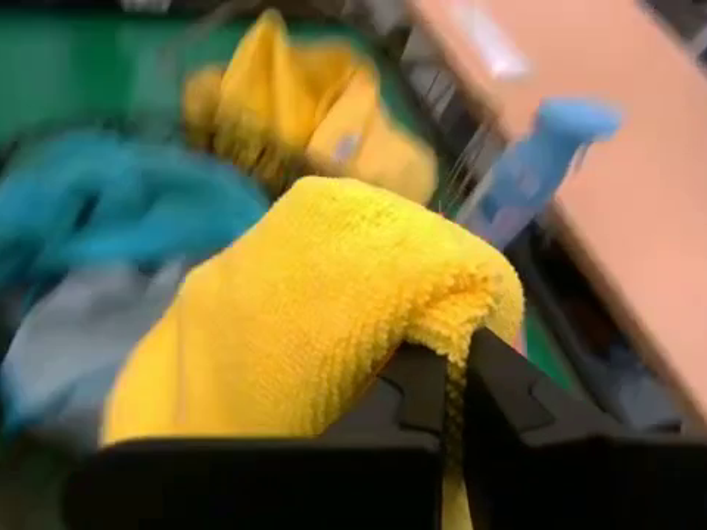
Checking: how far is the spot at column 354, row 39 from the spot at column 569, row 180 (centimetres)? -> In the real scene, the spot at column 354, row 39 and the spot at column 569, row 180 are separated by 38.2 centimeters, point to point.
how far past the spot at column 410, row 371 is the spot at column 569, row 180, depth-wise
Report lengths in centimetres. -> How much farther the spot at column 569, row 180 is than the spot at column 410, row 371 from the camera: 58.9 centimeters.
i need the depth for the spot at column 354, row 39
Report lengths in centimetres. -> The camera is separated from the spot at column 354, row 39 by 71.3 centimeters.
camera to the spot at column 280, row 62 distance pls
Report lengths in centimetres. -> The depth of the spot at column 280, row 62 is 47.3 centimeters.
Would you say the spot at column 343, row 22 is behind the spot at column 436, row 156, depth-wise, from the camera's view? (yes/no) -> Yes
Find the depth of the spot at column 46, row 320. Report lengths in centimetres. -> The depth of the spot at column 46, row 320 is 30.8 centimeters.
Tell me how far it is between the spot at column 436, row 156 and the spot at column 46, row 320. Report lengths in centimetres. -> The distance separating the spot at column 436, row 156 and the spot at column 46, row 320 is roughly 46.8 centimeters.
